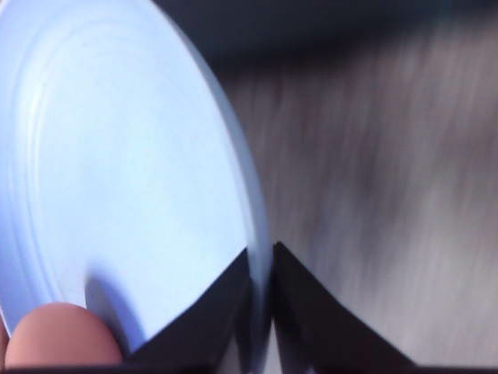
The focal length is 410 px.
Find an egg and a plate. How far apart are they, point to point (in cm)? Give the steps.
Egg: at (57, 333), depth ≈ 17.5 cm
Plate: at (119, 198), depth ≈ 17.4 cm
Gap across the image ≈ 6.4 cm
Depth gap = 17.5 - 17.4 = 0.1 cm
Total distance = √(gap across the image² + depth gap²) = √(6.4² + 0.1²) = 6.4 cm
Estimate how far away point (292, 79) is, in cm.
18.0
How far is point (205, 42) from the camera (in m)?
0.20
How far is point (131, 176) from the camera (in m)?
0.17
